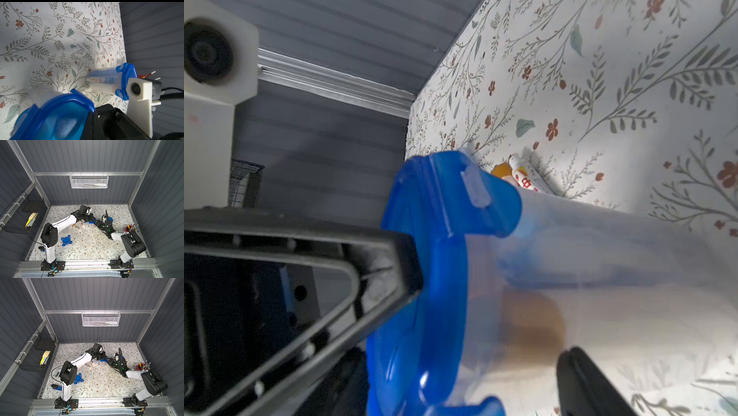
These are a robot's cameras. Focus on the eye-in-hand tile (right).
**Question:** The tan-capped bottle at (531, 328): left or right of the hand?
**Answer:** right

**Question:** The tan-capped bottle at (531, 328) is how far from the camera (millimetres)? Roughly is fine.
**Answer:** approximately 89mm

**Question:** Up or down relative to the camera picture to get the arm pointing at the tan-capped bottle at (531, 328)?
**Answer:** up

